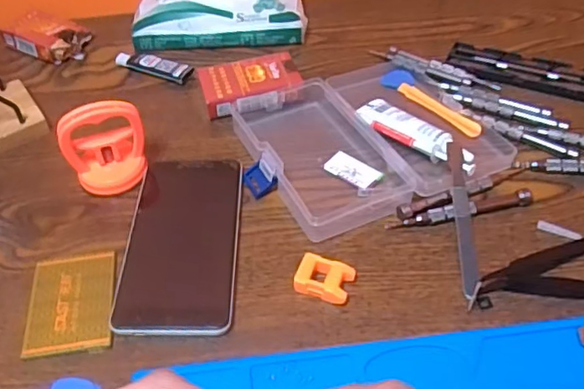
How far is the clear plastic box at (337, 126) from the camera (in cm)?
47.4
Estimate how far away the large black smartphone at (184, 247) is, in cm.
41.5
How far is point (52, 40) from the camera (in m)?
0.61
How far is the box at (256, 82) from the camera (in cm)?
52.8
